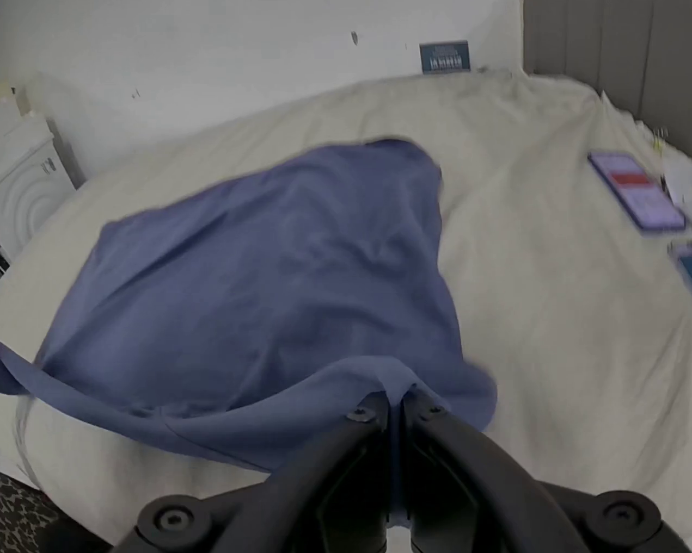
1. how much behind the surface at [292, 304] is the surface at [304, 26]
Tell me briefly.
57.9cm farther.
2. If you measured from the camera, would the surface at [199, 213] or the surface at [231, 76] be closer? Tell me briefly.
It's the surface at [199, 213].
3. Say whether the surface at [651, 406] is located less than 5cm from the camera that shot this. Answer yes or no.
no
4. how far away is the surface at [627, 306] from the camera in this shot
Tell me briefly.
Estimated at 18.1cm.
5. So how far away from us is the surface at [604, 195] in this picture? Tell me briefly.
Depth: 26.5cm.
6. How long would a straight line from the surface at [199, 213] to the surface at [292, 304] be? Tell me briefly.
Looks like 28.4cm.
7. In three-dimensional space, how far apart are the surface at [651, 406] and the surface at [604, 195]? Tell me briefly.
Looks like 25.3cm.
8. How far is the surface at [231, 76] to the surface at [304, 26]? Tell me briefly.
They're about 33.9cm apart.
